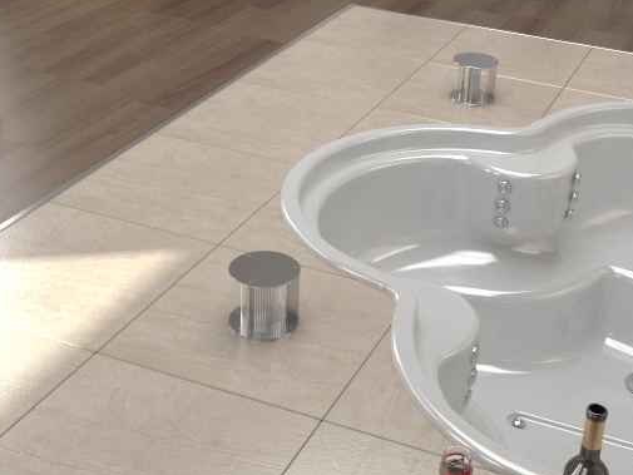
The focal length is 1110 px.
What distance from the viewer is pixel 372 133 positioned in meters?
3.28

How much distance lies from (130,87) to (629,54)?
6.05ft

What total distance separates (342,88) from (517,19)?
3.65 ft

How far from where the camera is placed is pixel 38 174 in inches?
119

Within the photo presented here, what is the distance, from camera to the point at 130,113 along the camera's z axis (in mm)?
3402

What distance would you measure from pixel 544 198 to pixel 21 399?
1697 millimetres

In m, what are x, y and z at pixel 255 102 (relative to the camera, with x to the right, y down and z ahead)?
(-0.19, -0.43, 3.52)

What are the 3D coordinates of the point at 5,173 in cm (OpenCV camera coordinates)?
(-82, -17, 301)

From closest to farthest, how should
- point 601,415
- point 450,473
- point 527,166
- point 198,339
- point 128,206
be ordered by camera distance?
1. point 601,415
2. point 450,473
3. point 198,339
4. point 128,206
5. point 527,166

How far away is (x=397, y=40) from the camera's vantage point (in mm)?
4108

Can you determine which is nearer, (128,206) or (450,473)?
(450,473)

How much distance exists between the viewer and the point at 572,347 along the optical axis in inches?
135

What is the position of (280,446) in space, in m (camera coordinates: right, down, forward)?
(-0.06, 0.38, 2.06)

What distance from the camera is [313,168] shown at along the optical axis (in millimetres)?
3084

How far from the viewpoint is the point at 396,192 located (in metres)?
3.33

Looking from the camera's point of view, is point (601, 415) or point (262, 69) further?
point (262, 69)

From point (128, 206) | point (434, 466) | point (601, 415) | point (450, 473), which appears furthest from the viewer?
point (128, 206)

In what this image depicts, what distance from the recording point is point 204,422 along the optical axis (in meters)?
2.11

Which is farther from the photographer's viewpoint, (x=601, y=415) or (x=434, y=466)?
(x=434, y=466)

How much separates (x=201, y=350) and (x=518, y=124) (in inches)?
60.0

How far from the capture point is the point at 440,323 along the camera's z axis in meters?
2.51

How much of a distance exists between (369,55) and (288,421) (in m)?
2.09

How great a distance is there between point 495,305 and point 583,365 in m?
0.36
